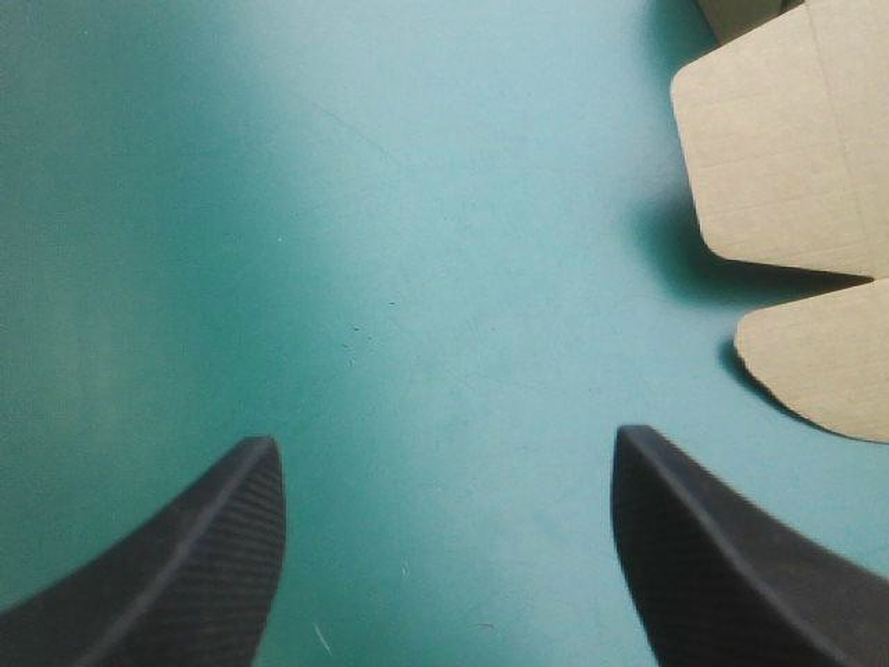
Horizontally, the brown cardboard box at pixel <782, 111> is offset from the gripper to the right.
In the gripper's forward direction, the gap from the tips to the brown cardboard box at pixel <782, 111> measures 29.7 cm.
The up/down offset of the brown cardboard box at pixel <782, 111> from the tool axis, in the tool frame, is 3.3 cm up.
